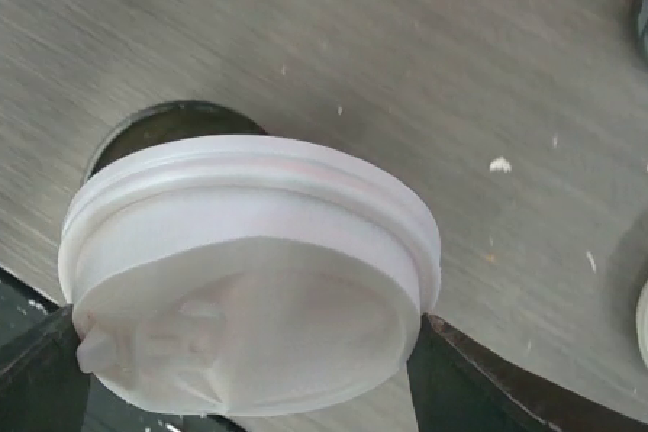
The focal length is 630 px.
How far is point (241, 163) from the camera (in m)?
0.12
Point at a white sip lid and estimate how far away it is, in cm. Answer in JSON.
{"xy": [251, 254], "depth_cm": 11.9}
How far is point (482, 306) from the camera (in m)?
0.32
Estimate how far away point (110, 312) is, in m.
0.13
